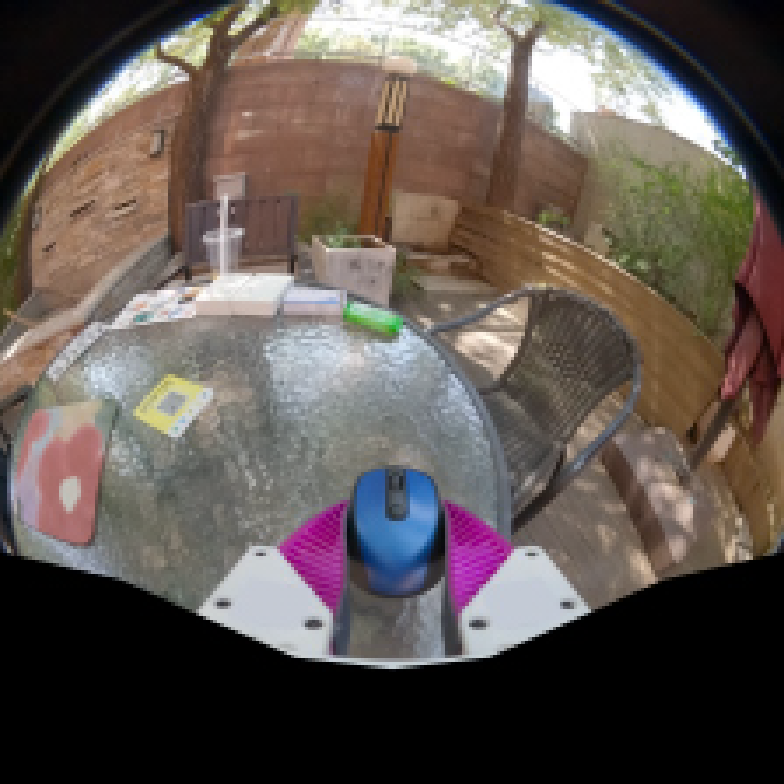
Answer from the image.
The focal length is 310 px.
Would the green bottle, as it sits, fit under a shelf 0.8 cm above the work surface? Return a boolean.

false

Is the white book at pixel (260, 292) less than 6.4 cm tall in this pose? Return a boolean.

true

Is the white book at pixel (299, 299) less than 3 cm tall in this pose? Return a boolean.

true

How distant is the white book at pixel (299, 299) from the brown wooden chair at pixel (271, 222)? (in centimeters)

79.9 cm

